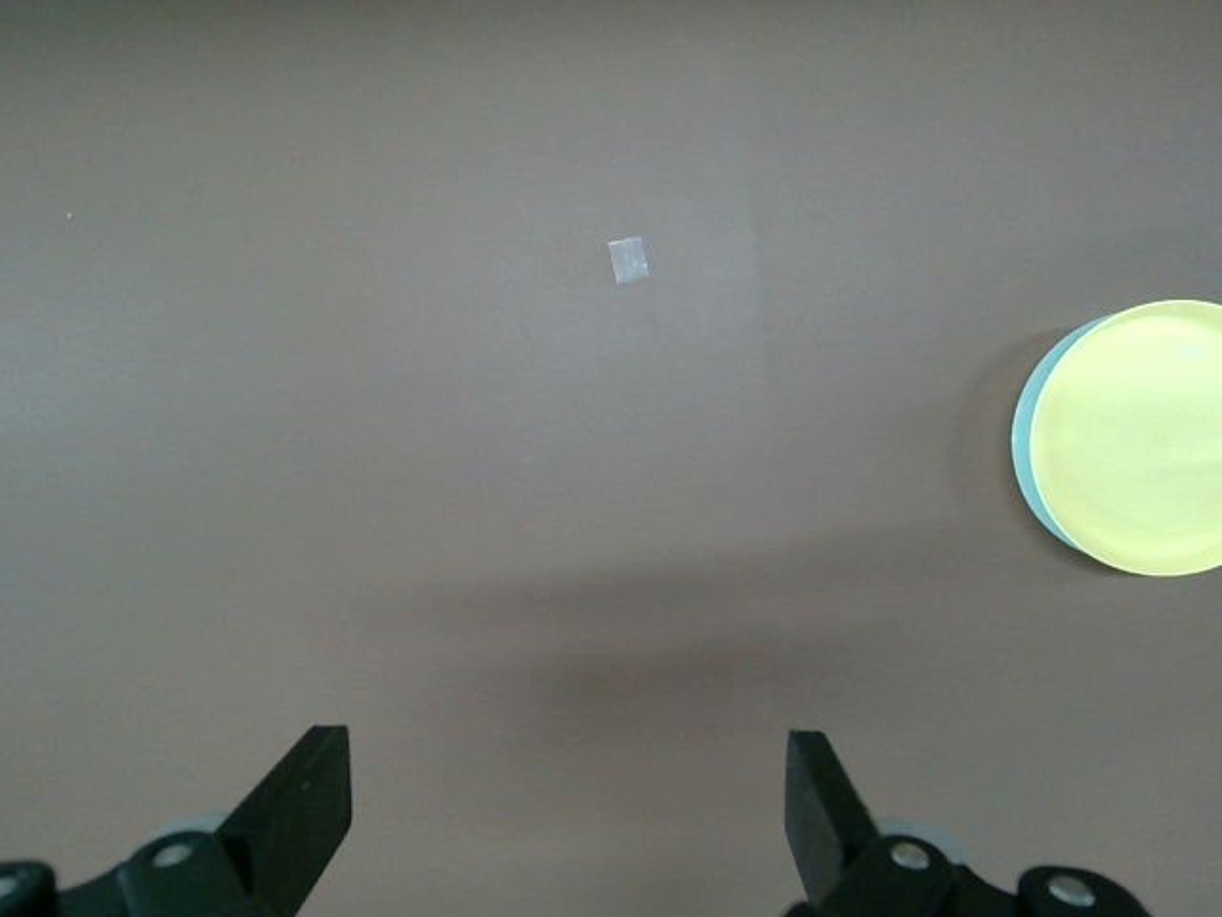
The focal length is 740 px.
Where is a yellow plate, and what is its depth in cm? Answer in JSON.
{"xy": [1127, 425], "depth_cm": 50.9}
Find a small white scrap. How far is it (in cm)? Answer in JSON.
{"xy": [631, 262], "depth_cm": 52.8}
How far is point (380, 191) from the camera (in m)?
0.539
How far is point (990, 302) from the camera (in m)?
0.523
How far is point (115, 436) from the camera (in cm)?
56.0
